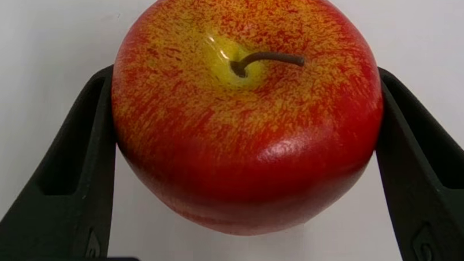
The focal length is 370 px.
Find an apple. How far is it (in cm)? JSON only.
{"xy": [248, 108], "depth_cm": 8.4}
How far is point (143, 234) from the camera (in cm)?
17.1
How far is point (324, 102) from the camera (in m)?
0.085
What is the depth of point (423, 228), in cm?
8.0
